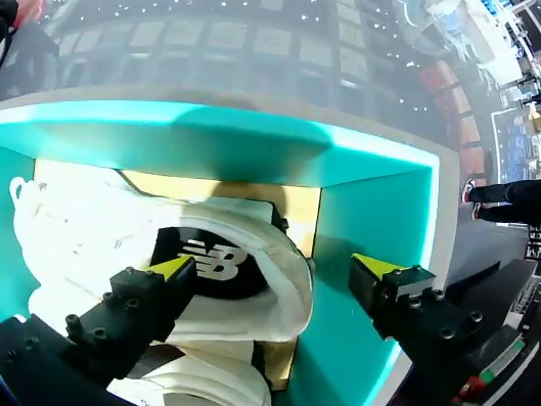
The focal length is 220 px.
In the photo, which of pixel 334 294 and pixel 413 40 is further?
pixel 413 40

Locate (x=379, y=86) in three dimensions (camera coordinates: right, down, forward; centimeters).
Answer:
(14.7, -15.2, 23.2)

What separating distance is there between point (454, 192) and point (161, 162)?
407mm

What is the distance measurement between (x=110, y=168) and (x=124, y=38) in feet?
0.573

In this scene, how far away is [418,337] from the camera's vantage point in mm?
48

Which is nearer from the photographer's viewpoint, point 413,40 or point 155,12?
point 155,12

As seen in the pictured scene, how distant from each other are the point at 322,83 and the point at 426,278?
227 millimetres

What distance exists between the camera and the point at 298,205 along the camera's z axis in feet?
0.675

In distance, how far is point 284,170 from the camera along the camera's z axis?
0.124m

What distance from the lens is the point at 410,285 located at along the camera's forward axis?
6.3 cm

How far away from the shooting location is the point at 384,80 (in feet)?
0.765

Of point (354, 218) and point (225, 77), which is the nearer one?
point (354, 218)

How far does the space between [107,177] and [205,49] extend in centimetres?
17.2

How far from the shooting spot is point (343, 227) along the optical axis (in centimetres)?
16.0

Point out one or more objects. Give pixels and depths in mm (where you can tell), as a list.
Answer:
- black insole (213,263): 182 mm
- shoe (285,304)

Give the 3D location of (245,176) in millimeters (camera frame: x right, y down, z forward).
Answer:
(-18, -20, 159)

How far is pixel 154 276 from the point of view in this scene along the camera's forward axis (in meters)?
0.075

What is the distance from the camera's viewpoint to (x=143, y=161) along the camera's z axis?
4.87 inches
